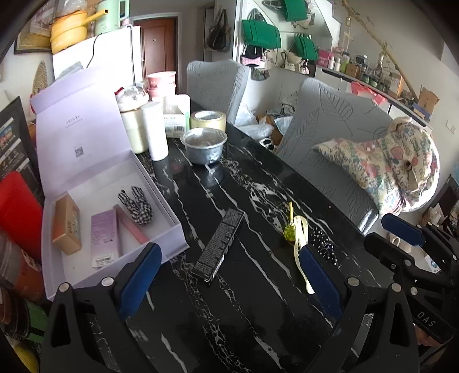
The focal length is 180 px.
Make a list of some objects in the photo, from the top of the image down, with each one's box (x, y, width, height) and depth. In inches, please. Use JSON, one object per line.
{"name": "gray chair", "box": [187, 60, 63, 64], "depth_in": 23.8}
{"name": "tan cardboard box", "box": [346, 63, 14, 15], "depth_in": 36.3}
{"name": "gray chair", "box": [277, 78, 115, 155], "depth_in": 17.3}
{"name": "white cylindrical bottle", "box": [141, 102, 27, 59], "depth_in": 11.9}
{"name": "tape roll", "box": [190, 110, 36, 21], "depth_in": 17.1}
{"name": "metal bowl", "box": [181, 127, 46, 38], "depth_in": 15.9}
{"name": "checkered scrunchie", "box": [118, 186, 35, 40], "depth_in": 9.3}
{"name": "pink tube", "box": [113, 204, 36, 40], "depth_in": 9.7}
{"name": "purple small box", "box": [91, 209, 28, 60], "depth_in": 8.0}
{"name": "black rectangular box", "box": [191, 209, 53, 75], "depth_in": 8.0}
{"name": "black polka dot scrunchie", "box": [309, 228, 29, 38], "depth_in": 9.1}

